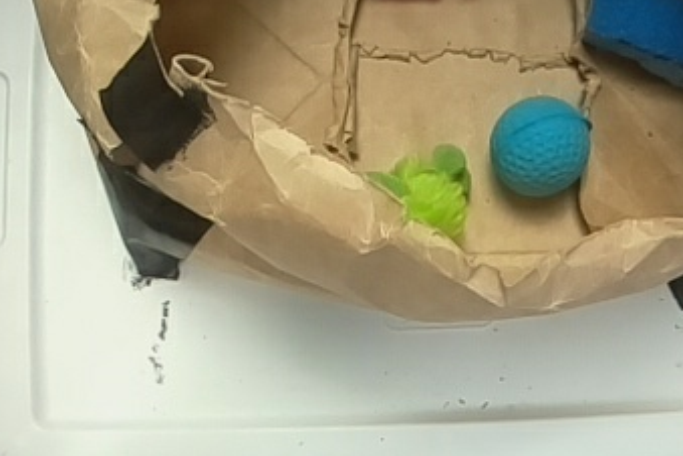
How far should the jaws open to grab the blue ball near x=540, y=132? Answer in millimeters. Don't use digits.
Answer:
Thirty-eight millimetres
